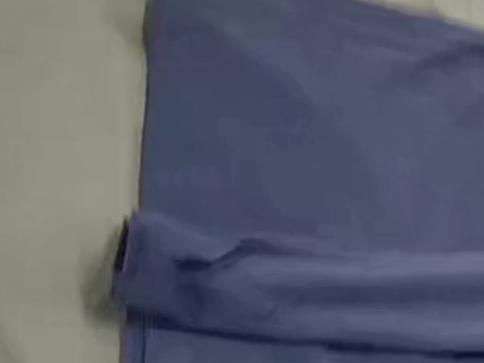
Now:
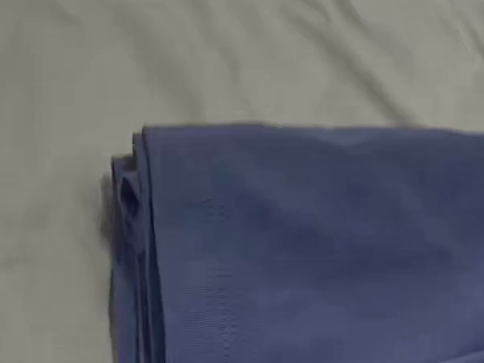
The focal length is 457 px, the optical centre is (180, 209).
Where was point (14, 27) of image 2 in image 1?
out of view
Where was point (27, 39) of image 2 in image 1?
out of view
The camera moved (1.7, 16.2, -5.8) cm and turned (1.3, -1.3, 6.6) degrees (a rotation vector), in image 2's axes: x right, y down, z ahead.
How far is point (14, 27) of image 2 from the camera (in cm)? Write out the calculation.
Same point in image 1: out of view, so can't triangulate
Depth by eye ≈ 19.8 cm
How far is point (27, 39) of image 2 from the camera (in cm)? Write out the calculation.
Same point in image 1: out of view, so can't triangulate
Depth by eye ≈ 19.4 cm
